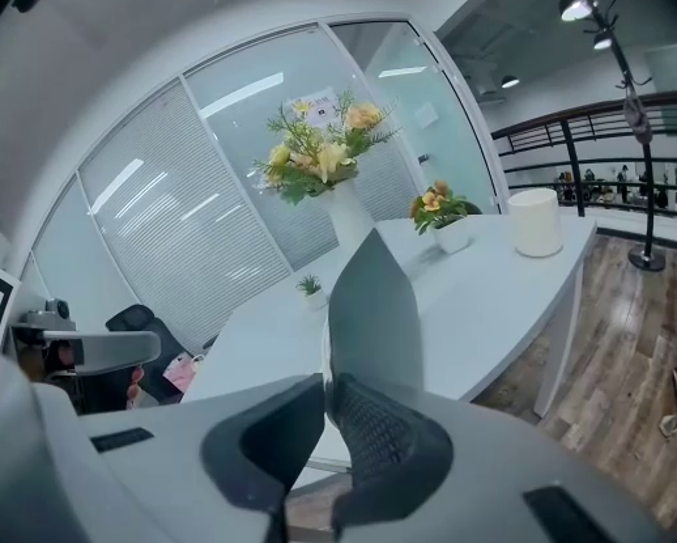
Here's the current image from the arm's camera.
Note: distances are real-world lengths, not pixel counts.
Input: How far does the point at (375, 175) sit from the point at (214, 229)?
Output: 1115mm
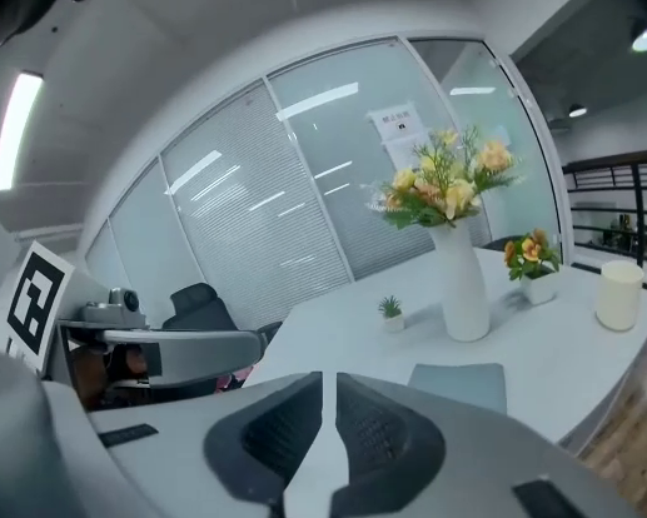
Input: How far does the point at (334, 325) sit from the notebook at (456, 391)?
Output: 455mm
